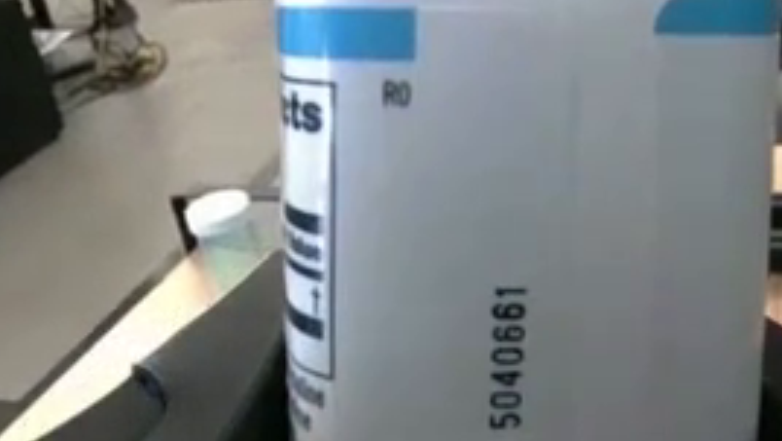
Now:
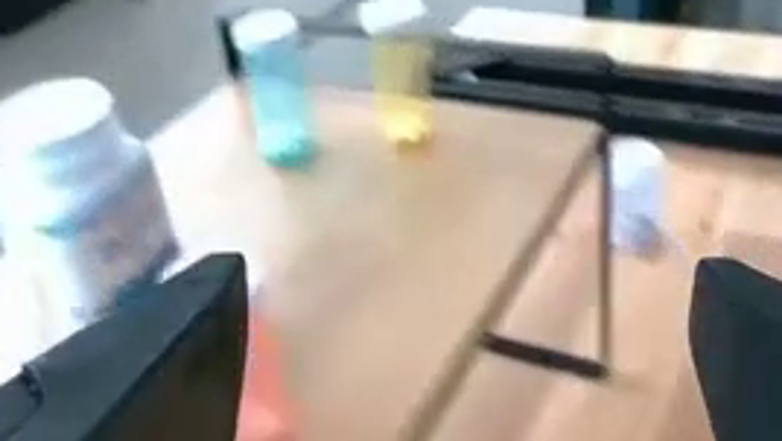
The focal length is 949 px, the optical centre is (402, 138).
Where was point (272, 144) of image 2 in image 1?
hidden
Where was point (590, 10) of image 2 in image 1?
hidden
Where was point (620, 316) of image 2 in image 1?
out of view
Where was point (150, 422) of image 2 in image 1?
on the gripper
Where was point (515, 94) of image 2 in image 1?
hidden
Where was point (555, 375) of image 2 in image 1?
out of view
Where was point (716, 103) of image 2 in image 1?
hidden
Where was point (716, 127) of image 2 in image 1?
hidden
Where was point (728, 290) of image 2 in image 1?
on the gripper
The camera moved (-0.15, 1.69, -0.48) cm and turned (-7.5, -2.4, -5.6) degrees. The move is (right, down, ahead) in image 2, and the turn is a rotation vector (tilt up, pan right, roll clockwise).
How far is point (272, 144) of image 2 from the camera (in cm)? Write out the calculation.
Match in image 1: hidden, so can't triangulate
Depth by eye: about 41.8 cm
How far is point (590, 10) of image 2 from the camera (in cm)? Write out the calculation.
Match in image 1: hidden, so can't triangulate
Depth by eye: about 239.7 cm
